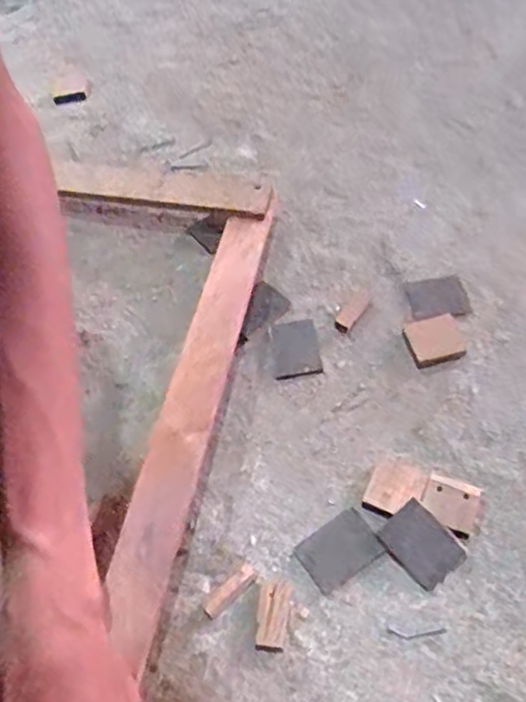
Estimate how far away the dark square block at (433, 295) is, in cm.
54.0
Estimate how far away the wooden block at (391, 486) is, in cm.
44.7
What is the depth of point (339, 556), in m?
0.43
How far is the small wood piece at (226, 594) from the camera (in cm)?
41.9
